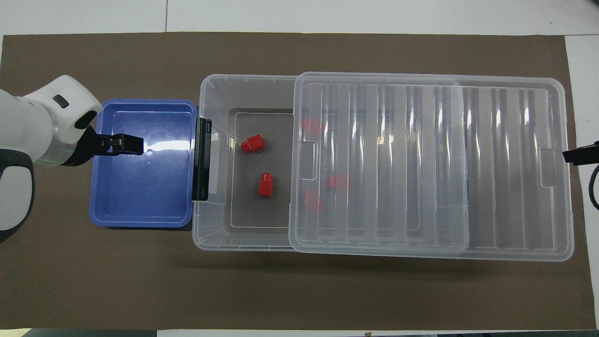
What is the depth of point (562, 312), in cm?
81.2
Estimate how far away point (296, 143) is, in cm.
68.0
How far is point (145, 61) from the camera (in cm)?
88.8
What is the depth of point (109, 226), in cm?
81.2
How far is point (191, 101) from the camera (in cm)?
84.9
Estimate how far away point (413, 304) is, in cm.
81.7
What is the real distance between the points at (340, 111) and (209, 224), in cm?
44.5
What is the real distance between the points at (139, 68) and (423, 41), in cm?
79.2
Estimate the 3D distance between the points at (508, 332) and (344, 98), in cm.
72.0
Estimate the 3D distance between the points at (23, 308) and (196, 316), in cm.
43.7
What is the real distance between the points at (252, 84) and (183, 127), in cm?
22.2
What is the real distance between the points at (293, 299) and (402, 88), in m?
0.577
